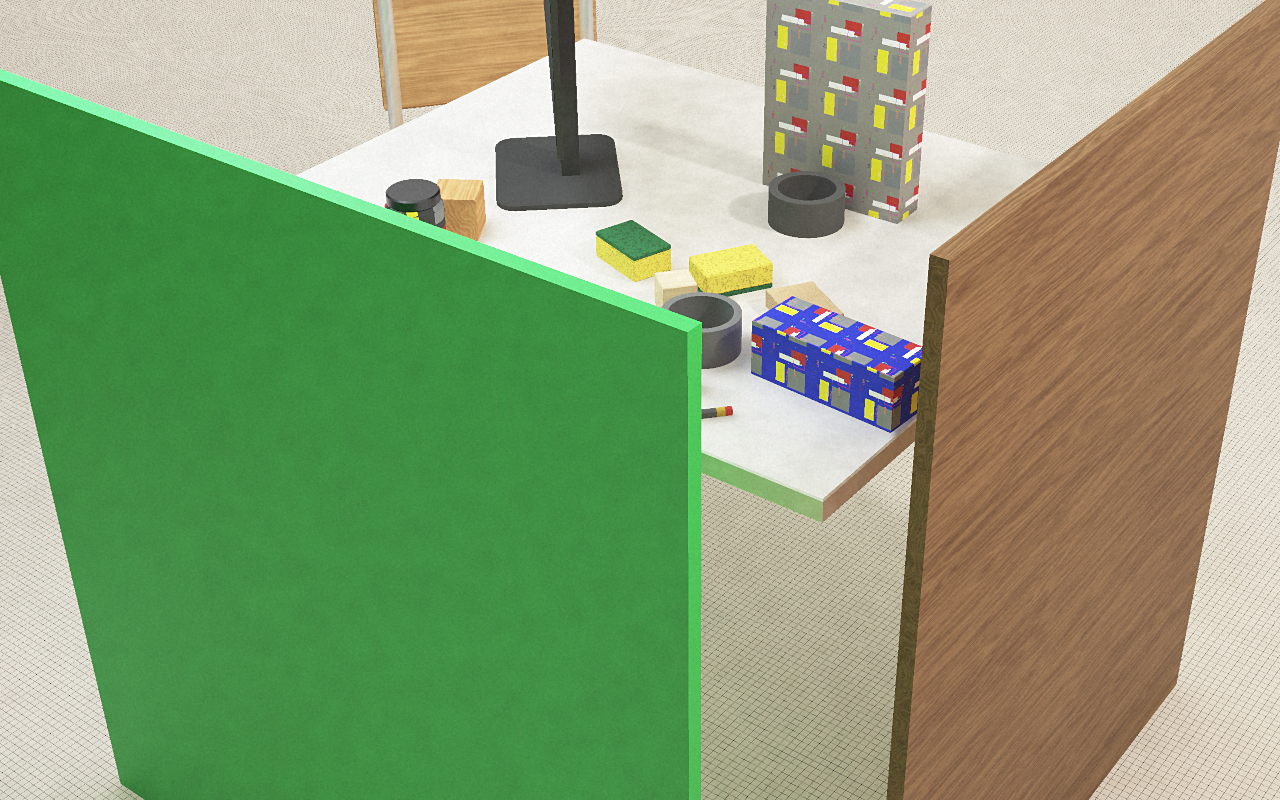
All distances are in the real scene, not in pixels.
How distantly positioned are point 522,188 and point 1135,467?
2.887ft

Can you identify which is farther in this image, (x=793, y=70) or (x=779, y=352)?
(x=793, y=70)

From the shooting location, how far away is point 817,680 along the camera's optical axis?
9.103ft

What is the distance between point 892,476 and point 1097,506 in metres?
1.098

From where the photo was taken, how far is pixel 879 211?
7.662 feet

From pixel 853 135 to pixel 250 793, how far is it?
3.838 ft

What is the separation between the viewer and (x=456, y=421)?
1723mm

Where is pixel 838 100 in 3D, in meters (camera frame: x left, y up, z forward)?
(-0.255, 0.385, 2.297)

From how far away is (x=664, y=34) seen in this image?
511.5cm

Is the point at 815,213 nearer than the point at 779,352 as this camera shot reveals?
No

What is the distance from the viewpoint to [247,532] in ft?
6.769

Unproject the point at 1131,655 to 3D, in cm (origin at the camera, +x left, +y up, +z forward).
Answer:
(-68.4, -35.6, 248.6)

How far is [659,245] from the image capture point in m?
2.211

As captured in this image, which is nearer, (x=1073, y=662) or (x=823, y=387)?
(x=823, y=387)

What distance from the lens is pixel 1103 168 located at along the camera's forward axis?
180.0 cm

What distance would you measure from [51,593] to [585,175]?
1.234m

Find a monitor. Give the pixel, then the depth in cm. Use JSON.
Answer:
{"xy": [535, 157], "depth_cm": 249.8}

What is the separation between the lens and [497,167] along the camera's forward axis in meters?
2.472
